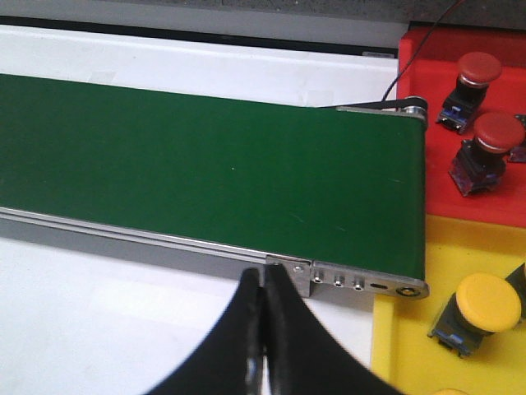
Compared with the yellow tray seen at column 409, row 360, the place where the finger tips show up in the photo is higher.
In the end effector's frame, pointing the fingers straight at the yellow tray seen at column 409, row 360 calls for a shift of 109 millimeters right and 160 millimeters down.
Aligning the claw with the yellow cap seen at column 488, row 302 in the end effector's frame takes 139 millimeters right and 86 millimeters down.
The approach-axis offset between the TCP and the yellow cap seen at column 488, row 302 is 118 millimeters.
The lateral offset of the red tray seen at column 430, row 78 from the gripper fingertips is 193 millimeters right.
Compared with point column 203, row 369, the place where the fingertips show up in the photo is higher.
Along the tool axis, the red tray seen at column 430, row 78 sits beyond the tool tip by 396 millimeters.
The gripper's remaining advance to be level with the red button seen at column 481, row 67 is 289 millimeters.
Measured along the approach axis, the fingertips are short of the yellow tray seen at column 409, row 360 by 148 millimeters.
